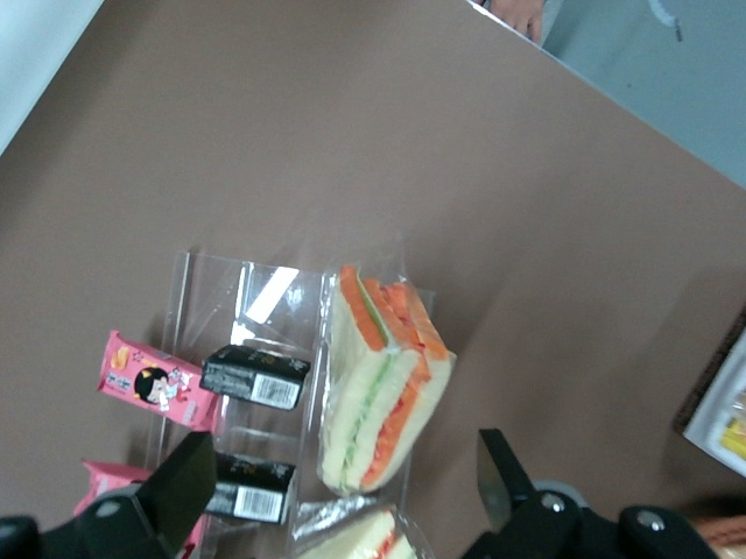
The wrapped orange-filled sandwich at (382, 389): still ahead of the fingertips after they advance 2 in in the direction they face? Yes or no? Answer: Yes
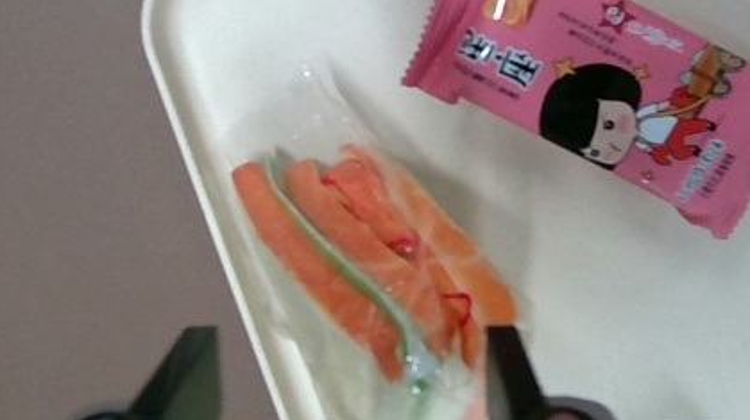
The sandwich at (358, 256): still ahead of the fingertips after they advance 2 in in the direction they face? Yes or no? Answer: Yes
